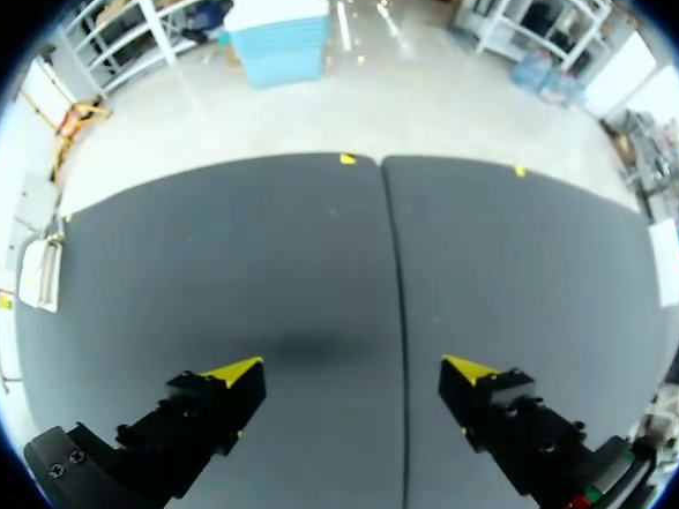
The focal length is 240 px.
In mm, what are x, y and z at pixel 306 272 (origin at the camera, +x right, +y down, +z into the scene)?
(-33, 19, 246)

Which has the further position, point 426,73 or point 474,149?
point 426,73

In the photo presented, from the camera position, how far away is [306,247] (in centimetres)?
25.3

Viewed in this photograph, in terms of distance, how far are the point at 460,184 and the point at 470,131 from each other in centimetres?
146.2

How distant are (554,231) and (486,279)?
6.93 inches

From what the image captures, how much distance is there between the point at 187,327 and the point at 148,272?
0.095 metres

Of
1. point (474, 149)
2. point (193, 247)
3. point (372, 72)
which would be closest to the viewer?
point (193, 247)

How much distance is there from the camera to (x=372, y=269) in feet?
0.815

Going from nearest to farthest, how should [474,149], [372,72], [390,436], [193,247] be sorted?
1. [390,436]
2. [193,247]
3. [474,149]
4. [372,72]

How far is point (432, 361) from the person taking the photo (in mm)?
224

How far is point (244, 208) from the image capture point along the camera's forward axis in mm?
264

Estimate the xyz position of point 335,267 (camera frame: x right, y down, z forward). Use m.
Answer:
(-0.004, 0.013, 0.248)

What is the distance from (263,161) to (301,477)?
37.7 centimetres

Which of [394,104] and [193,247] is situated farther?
[394,104]

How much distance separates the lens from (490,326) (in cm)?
23.4

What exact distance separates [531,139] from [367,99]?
1386mm

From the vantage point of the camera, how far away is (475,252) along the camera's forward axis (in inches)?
10.08

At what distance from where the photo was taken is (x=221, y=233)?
0.256 metres

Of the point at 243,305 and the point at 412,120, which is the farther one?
the point at 412,120

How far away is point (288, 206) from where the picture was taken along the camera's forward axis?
0.868 feet

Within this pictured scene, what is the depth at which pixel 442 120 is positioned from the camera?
4.331 ft

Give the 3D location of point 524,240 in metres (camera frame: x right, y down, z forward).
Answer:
(0.250, -0.023, 0.263)

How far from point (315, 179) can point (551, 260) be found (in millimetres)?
345
